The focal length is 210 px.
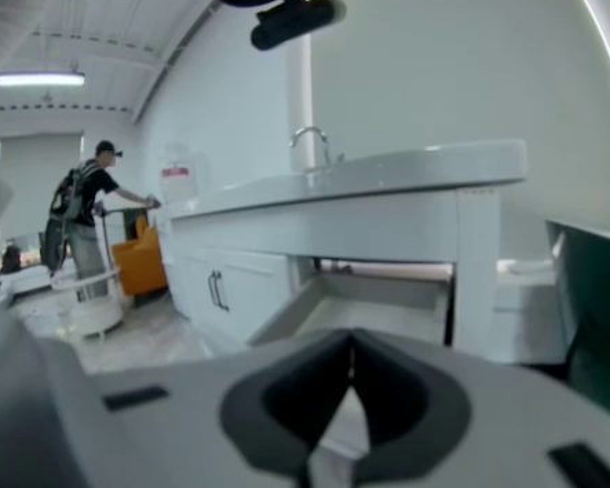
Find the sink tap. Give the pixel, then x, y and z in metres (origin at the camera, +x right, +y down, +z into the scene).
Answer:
(324, 138), at (0.063, -0.405, 0.741)

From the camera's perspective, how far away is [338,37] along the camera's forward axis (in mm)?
811

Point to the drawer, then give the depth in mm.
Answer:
[366, 303], 383 mm

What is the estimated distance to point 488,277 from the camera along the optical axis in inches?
7.58

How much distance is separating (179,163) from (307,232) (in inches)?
62.28

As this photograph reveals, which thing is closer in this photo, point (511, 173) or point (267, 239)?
point (511, 173)

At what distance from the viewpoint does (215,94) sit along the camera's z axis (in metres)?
1.319

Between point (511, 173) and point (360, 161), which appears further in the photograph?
point (360, 161)

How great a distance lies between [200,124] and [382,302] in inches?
73.28

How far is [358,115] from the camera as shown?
85.2 centimetres

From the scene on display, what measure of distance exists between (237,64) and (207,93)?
422 mm

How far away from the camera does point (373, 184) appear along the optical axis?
10.00 inches

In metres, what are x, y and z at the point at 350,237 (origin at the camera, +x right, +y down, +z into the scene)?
(0.067, -0.009, 0.303)

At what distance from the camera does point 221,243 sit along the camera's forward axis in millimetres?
545

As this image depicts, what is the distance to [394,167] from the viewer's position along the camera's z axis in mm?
233

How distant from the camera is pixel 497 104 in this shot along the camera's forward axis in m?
0.474

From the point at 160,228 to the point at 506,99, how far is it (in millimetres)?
2178

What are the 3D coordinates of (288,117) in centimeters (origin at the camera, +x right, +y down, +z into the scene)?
(-9.9, -60.5, 91.8)

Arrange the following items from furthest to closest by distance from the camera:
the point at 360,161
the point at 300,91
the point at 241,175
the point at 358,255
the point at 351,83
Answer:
1. the point at 241,175
2. the point at 300,91
3. the point at 351,83
4. the point at 358,255
5. the point at 360,161
